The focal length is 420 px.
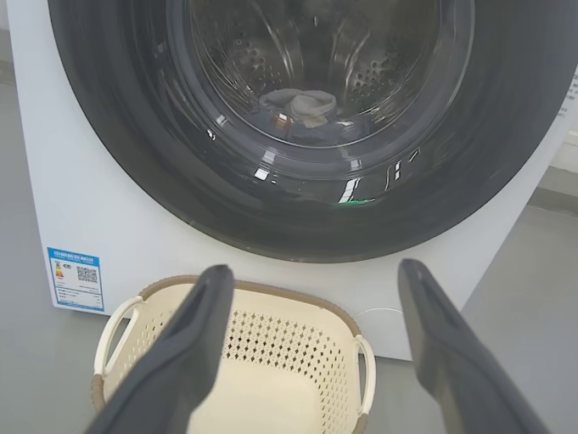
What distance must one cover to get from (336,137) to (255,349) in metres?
0.32

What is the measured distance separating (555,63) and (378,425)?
49.3cm

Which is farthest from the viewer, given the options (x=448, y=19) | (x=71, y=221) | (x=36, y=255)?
(x=36, y=255)

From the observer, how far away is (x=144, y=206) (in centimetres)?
50.3

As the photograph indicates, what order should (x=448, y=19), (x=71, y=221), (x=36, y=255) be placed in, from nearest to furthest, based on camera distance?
(x=448, y=19) < (x=71, y=221) < (x=36, y=255)

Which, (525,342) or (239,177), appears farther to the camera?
(525,342)

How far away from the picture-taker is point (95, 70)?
1.263 ft

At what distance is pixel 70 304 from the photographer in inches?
23.95

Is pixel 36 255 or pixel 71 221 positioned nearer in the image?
pixel 71 221

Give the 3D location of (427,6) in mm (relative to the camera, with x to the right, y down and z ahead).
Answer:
(130, -198, 373)

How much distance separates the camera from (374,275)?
548 mm

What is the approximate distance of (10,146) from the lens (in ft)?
3.01

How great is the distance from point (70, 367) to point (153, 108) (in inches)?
14.38

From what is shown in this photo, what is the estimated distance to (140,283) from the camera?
57.3 centimetres

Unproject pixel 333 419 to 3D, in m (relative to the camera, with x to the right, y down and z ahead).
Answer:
(0.055, 0.248, 0.515)

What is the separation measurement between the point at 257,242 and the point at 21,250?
459 mm

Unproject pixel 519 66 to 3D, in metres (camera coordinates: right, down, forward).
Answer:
(0.212, -0.138, 0.361)

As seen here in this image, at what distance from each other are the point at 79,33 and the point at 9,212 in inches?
20.92

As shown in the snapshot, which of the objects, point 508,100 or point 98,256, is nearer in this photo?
point 508,100

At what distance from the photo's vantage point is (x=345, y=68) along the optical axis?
44.1 centimetres

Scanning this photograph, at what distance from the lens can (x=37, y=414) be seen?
514 mm

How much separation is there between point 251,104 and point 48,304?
43.0cm

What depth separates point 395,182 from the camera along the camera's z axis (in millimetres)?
447
